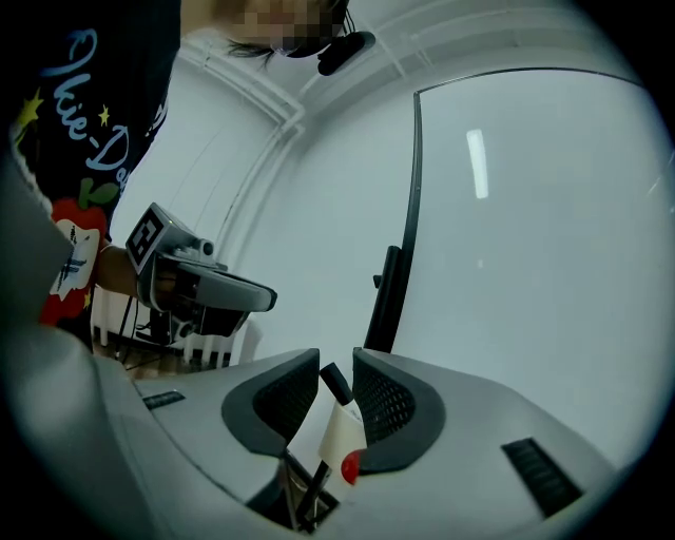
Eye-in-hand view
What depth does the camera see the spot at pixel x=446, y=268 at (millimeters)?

Approximately 180 mm.

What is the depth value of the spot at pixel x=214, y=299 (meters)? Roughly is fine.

Approximately 0.13 m.

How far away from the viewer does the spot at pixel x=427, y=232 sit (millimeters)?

Approximately 209 mm.

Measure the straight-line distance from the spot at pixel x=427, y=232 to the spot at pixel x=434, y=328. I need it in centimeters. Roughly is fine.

Approximately 13 cm.

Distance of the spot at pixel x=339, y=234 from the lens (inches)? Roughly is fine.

Approximately 32 in.

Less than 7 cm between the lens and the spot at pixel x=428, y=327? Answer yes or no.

No.

